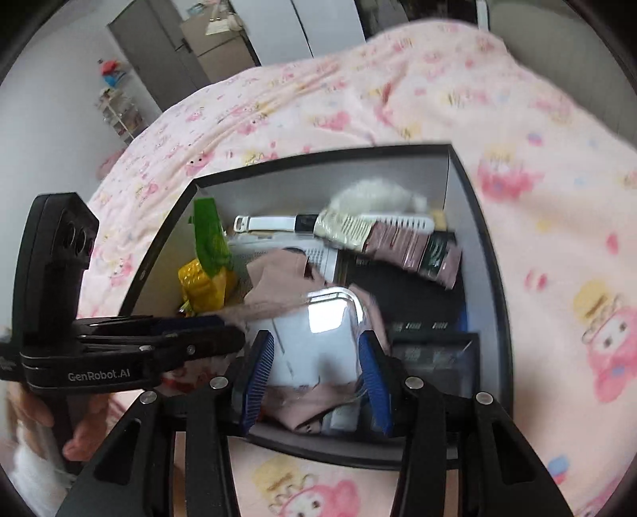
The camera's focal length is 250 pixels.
Q: Would point 302,90 be farther from the viewpoint than point 259,191? Reply YES or NO.
A: YES
Q: is point 344,192 further away than 30cm from cam
Reply YES or NO.
A: NO
Q: How far does point 132,354 lie from the point of view of this shot?
A: 7.8cm
Q: What's the length of the vector from point 279,263 to point 409,166?
A: 15.3cm
Q: Point 422,446 further away than point 409,166? Reply YES or NO.
A: NO
